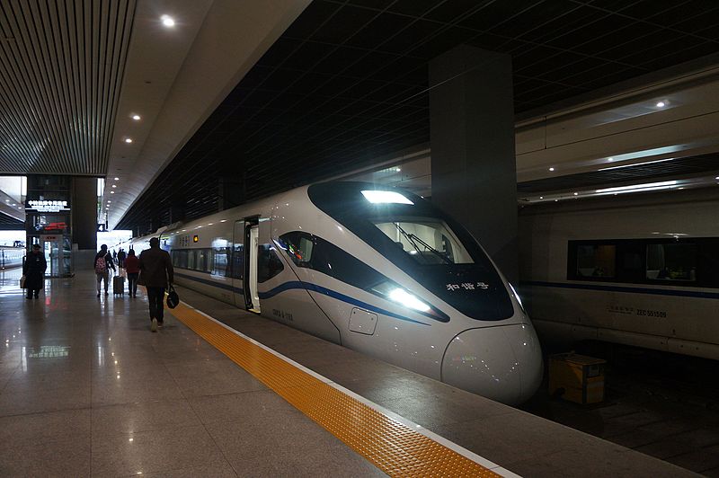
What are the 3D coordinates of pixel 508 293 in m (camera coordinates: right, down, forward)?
(1.69, 0.62, 6.03)

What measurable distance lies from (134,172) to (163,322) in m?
16.8

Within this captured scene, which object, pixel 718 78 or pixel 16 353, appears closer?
pixel 16 353

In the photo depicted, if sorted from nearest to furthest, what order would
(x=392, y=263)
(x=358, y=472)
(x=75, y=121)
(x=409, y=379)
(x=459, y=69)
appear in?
(x=358, y=472)
(x=409, y=379)
(x=392, y=263)
(x=459, y=69)
(x=75, y=121)

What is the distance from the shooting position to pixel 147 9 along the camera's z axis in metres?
8.52

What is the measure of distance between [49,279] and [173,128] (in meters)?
13.2

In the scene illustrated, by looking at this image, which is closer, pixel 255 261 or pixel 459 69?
pixel 459 69

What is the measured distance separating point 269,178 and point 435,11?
15691 millimetres

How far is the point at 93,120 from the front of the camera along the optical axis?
14.5m

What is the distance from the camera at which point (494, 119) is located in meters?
8.31

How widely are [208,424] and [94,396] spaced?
137 centimetres

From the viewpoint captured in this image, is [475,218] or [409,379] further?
[475,218]

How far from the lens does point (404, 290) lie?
5.74 meters

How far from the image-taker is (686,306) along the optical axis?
8.38 meters

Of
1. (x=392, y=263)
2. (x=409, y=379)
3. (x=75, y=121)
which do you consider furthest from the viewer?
(x=75, y=121)

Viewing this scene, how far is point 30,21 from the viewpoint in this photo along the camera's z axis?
814cm

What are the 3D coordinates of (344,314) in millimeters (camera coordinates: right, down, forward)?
(-181, 929, 6500)

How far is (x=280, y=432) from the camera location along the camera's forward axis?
365 centimetres

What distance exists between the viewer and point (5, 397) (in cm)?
451

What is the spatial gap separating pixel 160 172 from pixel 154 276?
41.7 ft

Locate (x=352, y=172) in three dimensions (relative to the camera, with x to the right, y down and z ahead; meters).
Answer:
(-0.26, -2.55, 20.27)

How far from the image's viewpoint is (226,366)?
569 centimetres

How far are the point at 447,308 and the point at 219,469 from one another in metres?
2.99
